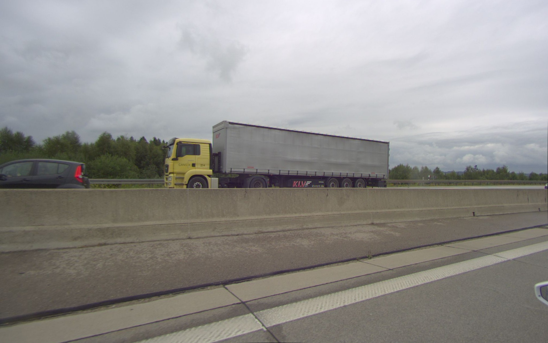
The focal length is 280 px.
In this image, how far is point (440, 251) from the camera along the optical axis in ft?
17.7

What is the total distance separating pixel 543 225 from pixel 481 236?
3.39m

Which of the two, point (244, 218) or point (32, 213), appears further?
point (244, 218)

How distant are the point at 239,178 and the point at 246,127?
2.90 metres

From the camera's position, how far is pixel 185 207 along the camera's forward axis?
5701 millimetres

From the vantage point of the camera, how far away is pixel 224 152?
52.7ft

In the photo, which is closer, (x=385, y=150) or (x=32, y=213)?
(x=32, y=213)

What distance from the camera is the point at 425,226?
778 centimetres

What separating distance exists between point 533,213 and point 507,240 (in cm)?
630

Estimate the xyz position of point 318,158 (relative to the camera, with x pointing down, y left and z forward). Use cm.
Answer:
(-99, -291, 1917)

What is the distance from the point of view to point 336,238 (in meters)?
6.10

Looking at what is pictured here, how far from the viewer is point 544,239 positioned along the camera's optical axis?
6.62m

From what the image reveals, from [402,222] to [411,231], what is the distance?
3.45 feet

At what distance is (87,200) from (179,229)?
5.38 feet

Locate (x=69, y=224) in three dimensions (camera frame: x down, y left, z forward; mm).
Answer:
(834, 3505, 4762)

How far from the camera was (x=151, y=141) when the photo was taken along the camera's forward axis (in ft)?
181

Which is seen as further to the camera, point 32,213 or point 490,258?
point 490,258

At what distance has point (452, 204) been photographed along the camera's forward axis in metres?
9.87

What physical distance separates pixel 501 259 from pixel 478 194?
688cm

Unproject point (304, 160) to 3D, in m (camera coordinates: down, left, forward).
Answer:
(-0.80, -1.84, 18.49)

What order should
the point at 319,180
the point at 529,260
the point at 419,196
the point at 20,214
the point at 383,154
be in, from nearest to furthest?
the point at 20,214 → the point at 529,260 → the point at 419,196 → the point at 319,180 → the point at 383,154

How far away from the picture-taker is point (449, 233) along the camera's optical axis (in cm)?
697

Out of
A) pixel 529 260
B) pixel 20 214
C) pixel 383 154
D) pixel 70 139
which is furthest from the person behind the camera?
pixel 70 139
